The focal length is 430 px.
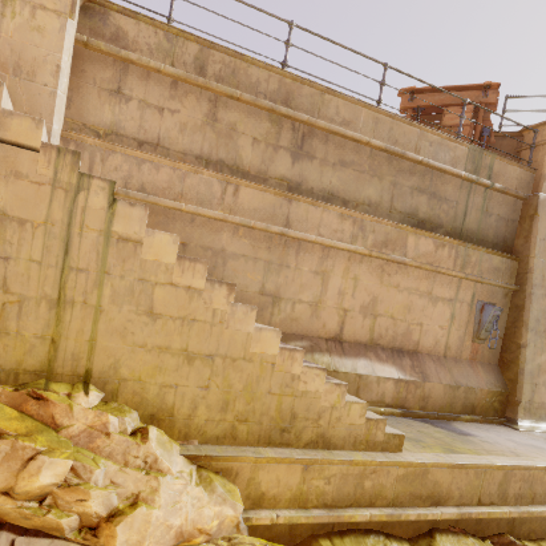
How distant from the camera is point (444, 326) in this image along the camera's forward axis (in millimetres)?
9693

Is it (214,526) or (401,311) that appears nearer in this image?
(214,526)

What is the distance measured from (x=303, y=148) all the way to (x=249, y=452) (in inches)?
228

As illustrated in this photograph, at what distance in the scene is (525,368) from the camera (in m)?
9.96

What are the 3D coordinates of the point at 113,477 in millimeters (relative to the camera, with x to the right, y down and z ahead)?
(-1476, 1894, 3584)

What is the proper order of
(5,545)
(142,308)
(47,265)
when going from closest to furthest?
(5,545) < (47,265) < (142,308)

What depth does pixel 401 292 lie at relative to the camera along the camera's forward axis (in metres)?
9.17

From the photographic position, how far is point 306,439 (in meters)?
5.10

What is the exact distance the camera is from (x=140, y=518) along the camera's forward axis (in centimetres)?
351

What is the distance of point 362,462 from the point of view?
206 inches

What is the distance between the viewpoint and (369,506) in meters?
5.31

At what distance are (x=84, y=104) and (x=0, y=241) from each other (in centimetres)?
378

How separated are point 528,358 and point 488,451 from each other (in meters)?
3.83

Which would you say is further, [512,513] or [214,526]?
[512,513]

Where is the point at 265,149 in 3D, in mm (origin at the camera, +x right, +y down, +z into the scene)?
(-197, -2166, 8042)

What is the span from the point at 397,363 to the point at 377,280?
1.73m

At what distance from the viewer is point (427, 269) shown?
9299 mm

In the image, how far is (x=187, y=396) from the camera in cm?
445

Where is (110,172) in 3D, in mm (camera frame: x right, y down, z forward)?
(-2555, -1549, 6638)

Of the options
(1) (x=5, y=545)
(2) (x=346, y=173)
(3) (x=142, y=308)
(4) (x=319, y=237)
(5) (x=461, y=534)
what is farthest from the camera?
(2) (x=346, y=173)

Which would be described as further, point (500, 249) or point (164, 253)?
point (500, 249)

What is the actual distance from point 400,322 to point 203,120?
18.1 ft

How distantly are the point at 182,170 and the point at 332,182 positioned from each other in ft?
9.92
